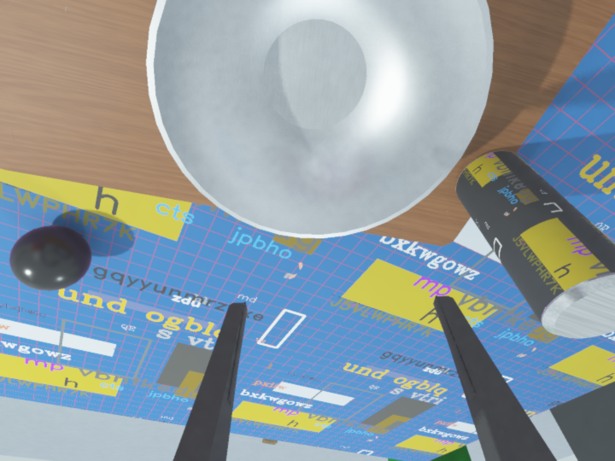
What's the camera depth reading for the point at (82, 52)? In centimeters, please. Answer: 20.6
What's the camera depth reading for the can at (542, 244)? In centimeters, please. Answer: 18.4
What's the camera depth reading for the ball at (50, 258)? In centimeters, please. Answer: 25.8
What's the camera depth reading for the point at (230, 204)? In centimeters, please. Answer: 20.8
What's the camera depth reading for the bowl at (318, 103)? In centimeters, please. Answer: 22.6
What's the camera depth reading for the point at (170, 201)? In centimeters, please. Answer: 28.0
